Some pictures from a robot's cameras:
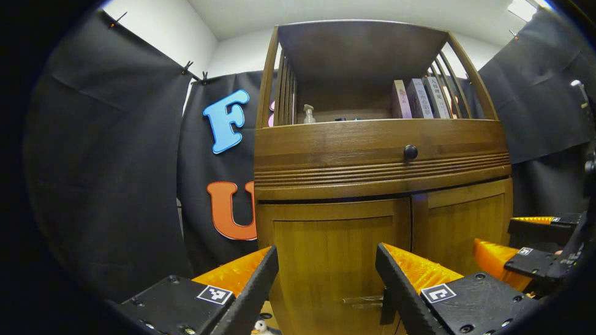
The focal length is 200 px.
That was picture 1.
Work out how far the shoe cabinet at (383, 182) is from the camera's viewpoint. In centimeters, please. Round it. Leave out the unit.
28
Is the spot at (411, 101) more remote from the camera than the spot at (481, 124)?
yes
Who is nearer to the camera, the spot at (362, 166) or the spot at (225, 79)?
spot at (362, 166)
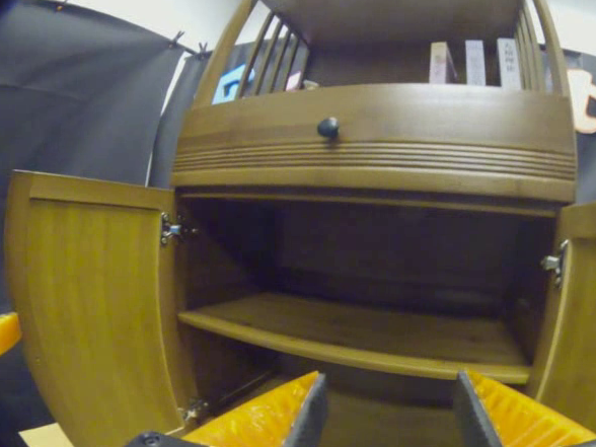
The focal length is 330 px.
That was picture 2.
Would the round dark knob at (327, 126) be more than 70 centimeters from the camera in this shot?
no
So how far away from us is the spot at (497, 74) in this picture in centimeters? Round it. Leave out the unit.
51
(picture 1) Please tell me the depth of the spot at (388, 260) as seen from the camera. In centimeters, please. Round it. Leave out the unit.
11
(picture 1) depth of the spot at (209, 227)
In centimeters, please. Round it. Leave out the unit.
72
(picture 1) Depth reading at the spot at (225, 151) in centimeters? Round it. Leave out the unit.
79
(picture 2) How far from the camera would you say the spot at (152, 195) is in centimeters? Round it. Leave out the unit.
41
